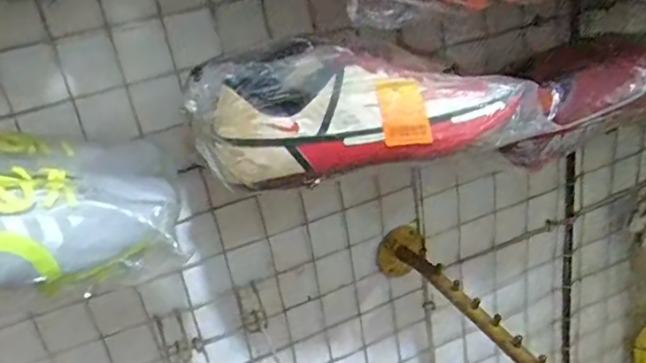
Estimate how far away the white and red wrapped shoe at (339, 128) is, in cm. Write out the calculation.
Opposite edges: (195, 149), (538, 84)
True size parallel to the image plane ≈ 29.4 cm
Apparent size = √((538 − 195)² + (149 − 84)²) = 349 px
Focal length ≈ 580 px
Distance from the camera = focal length × true size / apparent size = 580 × 29.4 / 349 = 48.9 cm
